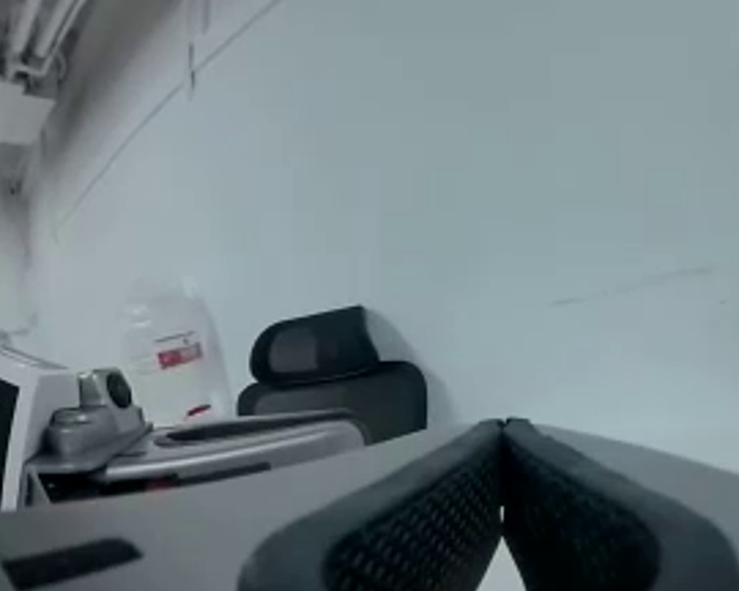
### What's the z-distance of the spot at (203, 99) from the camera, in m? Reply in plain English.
Maybe 1.514 metres.

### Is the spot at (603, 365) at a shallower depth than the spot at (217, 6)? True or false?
True.

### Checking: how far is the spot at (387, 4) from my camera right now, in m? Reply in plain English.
Roughly 0.929 metres from the viewpoint.

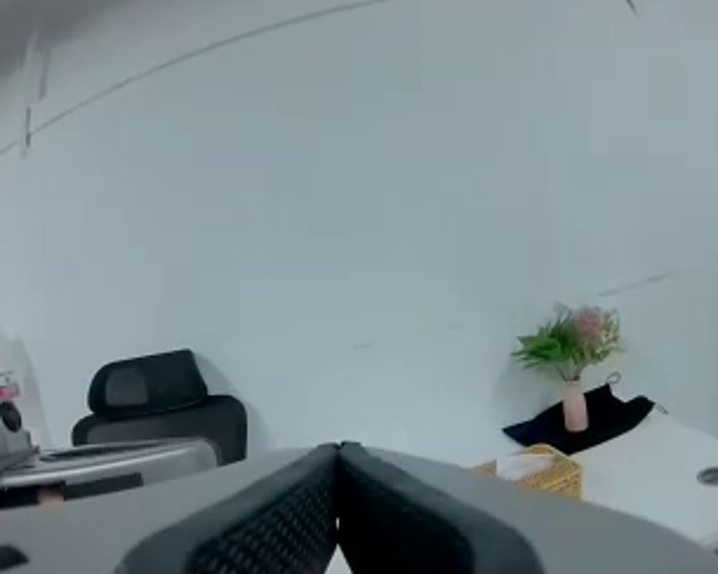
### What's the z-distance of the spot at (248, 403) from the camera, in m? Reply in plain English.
Maybe 0.980 metres.

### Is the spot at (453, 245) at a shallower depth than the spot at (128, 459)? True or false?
False.

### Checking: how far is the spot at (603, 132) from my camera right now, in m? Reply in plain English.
Roughly 0.943 metres from the viewpoint.

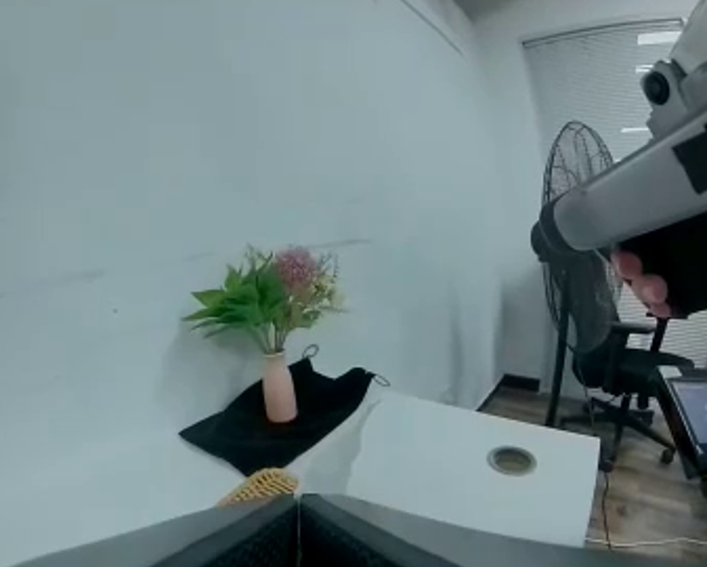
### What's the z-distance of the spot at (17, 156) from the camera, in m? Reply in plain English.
Maybe 0.302 metres.

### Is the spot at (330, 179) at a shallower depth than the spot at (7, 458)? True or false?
False.

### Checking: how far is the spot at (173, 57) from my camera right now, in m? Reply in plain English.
Roughly 0.503 metres from the viewpoint.

